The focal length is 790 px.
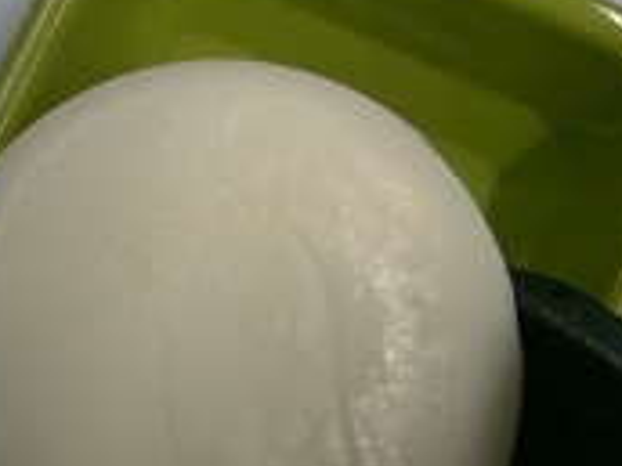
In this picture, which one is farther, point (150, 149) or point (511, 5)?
point (511, 5)

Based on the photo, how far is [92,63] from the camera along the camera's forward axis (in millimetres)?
121

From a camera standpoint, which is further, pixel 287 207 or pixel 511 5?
pixel 511 5

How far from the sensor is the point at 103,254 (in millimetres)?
73

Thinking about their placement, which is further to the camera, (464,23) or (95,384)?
(464,23)

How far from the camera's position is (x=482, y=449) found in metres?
0.08

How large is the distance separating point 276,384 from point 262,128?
2.5 cm

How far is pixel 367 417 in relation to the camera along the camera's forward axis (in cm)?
7.6

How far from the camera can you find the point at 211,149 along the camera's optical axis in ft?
0.25

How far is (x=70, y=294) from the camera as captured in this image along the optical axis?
7.2 cm

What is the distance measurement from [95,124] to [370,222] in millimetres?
29

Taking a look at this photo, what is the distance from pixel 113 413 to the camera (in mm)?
71

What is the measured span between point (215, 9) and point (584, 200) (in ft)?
0.22

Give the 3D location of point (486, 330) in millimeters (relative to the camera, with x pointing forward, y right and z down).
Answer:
(82, 17, 10)

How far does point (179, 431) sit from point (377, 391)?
0.02 metres

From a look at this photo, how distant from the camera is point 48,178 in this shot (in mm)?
75

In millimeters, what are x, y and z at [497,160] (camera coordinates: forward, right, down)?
(144, 30, -12)

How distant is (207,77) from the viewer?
8.0 cm

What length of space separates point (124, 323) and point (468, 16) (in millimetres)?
77

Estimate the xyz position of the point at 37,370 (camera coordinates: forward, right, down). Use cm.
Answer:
(7.0, -2.6, 1.3)
